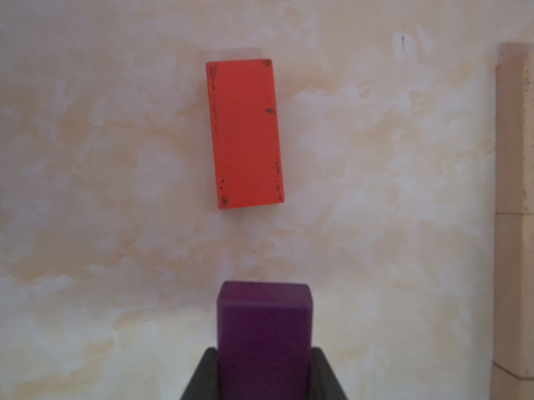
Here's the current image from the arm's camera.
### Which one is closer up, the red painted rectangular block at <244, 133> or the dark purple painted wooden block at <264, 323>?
The dark purple painted wooden block.

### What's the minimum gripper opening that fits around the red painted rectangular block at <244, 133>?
2.9 centimetres.

